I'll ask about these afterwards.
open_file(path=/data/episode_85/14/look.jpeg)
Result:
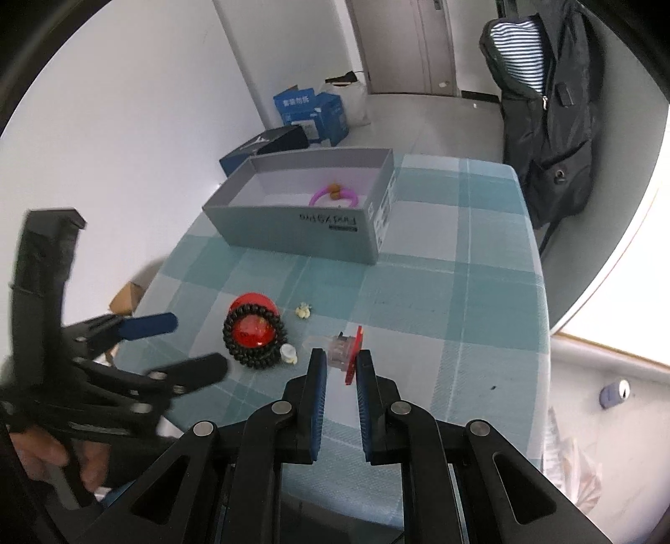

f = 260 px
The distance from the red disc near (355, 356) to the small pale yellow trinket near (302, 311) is 0.097 metres.
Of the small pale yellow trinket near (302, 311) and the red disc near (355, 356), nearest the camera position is the red disc.
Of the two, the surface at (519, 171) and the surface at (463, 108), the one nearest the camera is the surface at (519, 171).
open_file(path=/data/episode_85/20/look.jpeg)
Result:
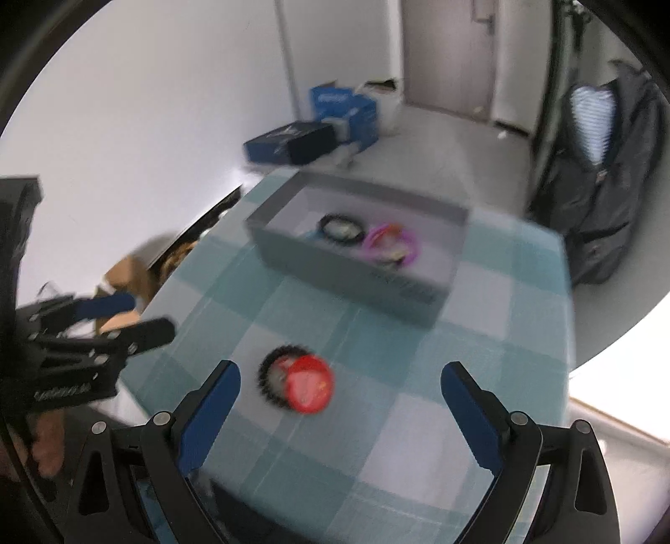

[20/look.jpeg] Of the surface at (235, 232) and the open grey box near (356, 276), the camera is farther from the surface at (235, 232).
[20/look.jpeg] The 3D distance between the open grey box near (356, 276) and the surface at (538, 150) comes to 1.954 metres.
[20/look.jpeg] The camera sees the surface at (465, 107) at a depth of 1.648 metres.
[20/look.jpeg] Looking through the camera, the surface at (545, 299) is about 0.205 metres away.
